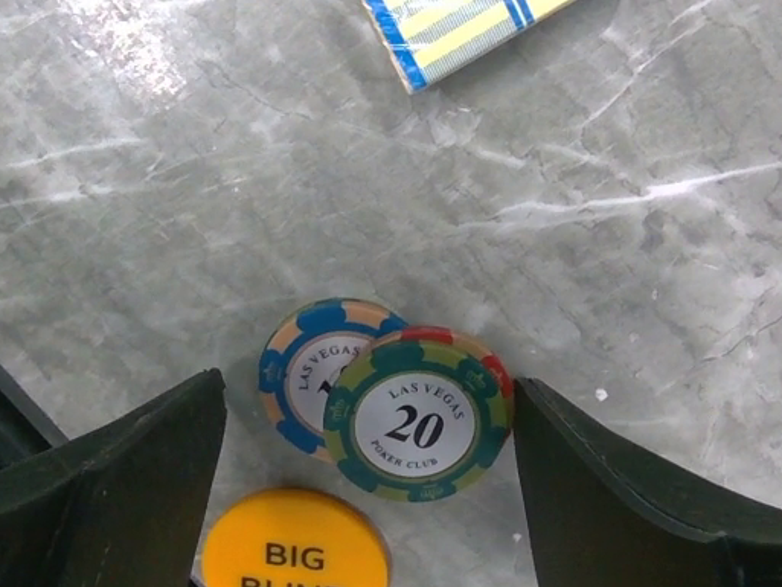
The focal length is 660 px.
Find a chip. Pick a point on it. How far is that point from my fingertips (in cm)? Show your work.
Where the fingertips would meet: at (364, 388), depth ≈ 14.9 cm
Chip: at (331, 330), depth ≈ 14.4 cm
Forward = object depth - fingertip depth = 14.4 - 14.9 = -0.5 cm
Right of the fingertips ≈ -0.7 cm
Down from the fingertips ≈ -1.3 cm
Total distance = √(forward² + right² + down²) = √((-0.5)² + (-0.7)² + (-1.3)²) = 1.6 cm
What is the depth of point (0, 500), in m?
0.08
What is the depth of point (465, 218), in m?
0.14
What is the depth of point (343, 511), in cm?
16.5
